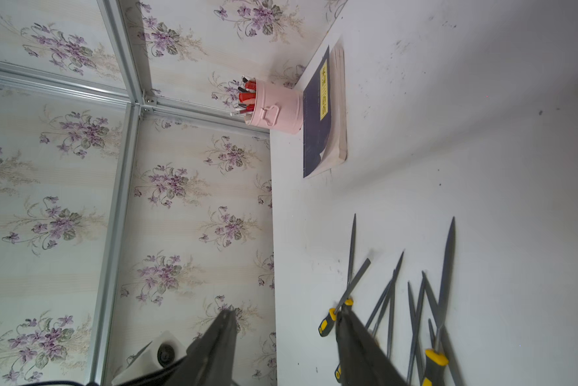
Q1. Where do I need to move, side to side and up and down, to be pointing at the black-and-yellow handle at (436, 360)? Tell me briefly.
A1. The move is 14.0 centimeters right and 12.6 centimeters down.

Q2. tcp to the black-and-yellow handle at (436, 360) along the approach axis, how far
Tell me briefly.
A2. Around 5.6 centimeters to go.

